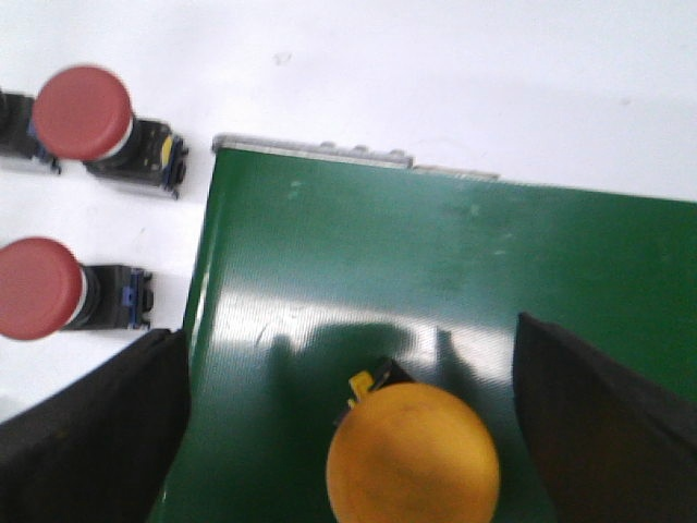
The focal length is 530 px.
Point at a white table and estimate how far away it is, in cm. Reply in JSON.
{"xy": [436, 76], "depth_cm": 28.7}
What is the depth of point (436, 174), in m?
0.20
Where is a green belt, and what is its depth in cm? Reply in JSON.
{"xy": [457, 283], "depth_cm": 19.8}
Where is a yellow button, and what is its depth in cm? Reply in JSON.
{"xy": [413, 463], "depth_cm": 12.6}
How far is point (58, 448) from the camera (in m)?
0.07
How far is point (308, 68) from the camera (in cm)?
29.1
